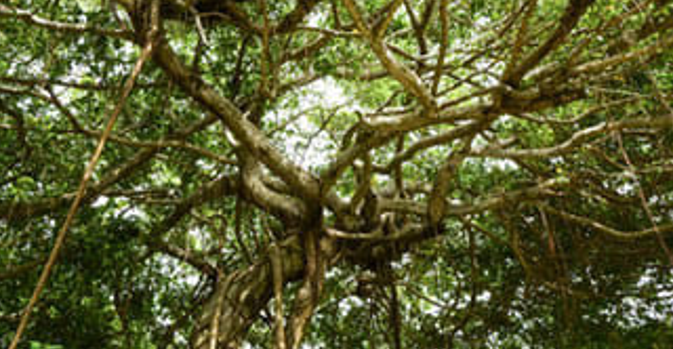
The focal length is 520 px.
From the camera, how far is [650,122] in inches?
111

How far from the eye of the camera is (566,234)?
560 centimetres

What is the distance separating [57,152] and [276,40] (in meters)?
2.11

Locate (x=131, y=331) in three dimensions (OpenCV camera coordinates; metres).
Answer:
(-2.20, 1.68, 5.26)

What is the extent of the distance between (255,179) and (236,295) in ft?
3.40

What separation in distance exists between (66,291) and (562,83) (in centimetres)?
458

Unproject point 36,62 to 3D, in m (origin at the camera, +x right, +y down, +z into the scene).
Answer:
(-2.49, -0.92, 4.25)

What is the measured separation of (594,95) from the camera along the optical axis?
4087 millimetres

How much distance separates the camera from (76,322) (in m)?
5.21

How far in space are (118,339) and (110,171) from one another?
8.35 ft

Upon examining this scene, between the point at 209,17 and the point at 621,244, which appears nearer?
the point at 209,17

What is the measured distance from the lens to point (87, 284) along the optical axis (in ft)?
14.8

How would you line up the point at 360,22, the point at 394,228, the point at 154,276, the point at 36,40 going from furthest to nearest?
the point at 154,276 → the point at 394,228 → the point at 36,40 → the point at 360,22

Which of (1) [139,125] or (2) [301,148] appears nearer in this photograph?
(1) [139,125]

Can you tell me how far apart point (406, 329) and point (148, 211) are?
3.52 m

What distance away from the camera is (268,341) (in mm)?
6353

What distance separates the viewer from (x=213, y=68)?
4.55 m

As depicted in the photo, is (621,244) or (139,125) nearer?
(139,125)

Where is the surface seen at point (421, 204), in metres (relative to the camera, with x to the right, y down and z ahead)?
(0.72, 0.28, 4.49)

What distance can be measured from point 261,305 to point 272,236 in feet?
1.98

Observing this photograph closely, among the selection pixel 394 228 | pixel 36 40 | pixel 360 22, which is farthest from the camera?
pixel 394 228

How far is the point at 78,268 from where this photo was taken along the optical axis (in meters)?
4.53

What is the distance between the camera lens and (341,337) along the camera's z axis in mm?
6471
